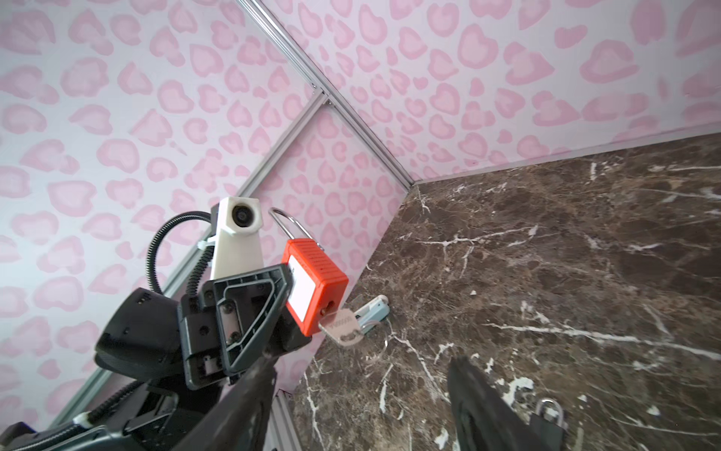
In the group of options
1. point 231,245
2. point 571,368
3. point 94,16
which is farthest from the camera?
point 94,16

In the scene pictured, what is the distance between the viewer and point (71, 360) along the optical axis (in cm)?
51.8

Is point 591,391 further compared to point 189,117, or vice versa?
point 189,117

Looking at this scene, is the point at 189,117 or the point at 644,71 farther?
the point at 189,117

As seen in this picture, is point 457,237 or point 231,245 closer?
point 231,245

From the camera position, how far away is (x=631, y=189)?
14.34 inches

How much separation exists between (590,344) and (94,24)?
100.6cm

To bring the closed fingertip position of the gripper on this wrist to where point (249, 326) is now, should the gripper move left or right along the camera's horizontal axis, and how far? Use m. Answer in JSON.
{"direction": "left", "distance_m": 0.079}

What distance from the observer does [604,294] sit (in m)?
0.317

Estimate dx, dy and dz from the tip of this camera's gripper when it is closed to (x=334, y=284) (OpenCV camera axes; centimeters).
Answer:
(-1.3, -1.9, 5.3)

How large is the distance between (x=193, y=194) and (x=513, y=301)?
0.706 m

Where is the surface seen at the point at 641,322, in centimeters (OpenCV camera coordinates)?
(31.4, 10.0, 28.0)

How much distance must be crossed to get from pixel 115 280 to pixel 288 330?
0.591 metres

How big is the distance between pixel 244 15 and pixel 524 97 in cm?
70.0

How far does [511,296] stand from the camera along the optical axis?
0.400m

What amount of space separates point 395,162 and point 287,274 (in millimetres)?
755

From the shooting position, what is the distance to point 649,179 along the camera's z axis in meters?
0.355

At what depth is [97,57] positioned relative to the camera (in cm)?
53.1

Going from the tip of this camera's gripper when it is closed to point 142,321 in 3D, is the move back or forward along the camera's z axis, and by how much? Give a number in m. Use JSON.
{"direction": "forward", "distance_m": 0.130}

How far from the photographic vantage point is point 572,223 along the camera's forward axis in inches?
15.66

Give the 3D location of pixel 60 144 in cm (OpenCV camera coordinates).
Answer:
(-60.1, -15.3, 50.8)

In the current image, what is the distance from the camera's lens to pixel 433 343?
454 millimetres

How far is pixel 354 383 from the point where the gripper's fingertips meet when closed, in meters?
0.511

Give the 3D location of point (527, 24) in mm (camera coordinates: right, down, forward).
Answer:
(260, -291, 389)

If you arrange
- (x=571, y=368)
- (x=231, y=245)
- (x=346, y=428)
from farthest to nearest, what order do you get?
(x=346, y=428), (x=571, y=368), (x=231, y=245)

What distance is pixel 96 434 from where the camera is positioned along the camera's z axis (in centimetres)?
25.0

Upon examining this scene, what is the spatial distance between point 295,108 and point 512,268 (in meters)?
0.658
